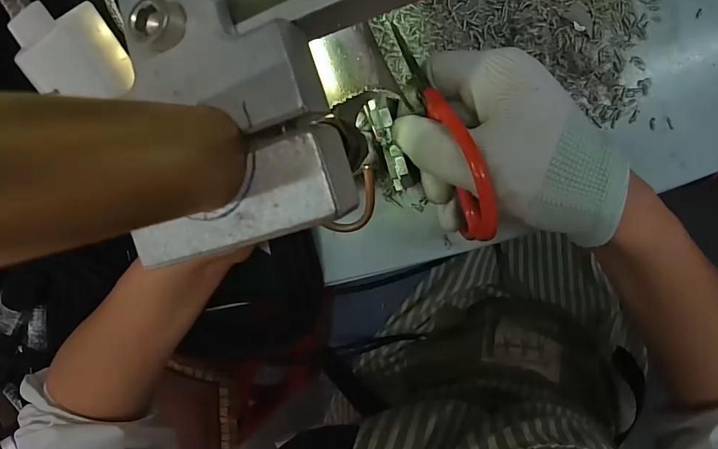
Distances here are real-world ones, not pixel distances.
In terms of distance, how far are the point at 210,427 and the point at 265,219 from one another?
622 millimetres

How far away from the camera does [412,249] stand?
0.278 m

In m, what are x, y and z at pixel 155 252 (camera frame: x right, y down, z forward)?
(-0.108, 0.016, 0.223)

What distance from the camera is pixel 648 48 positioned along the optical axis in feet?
0.716

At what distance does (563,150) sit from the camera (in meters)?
0.174

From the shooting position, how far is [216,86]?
0.067m

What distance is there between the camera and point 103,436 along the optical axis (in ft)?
0.807

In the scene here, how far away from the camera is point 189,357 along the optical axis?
66.0cm

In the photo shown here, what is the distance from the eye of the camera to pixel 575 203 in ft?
0.574

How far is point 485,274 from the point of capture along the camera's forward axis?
1.457 ft

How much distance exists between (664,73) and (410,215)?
188 millimetres

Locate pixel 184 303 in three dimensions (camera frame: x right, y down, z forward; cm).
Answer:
(-10.0, 4.8, 24.7)

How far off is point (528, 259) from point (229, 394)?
0.502 m

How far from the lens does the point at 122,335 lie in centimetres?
24.5

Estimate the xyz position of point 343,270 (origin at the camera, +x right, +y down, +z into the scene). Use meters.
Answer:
(-0.010, 0.030, 0.295)
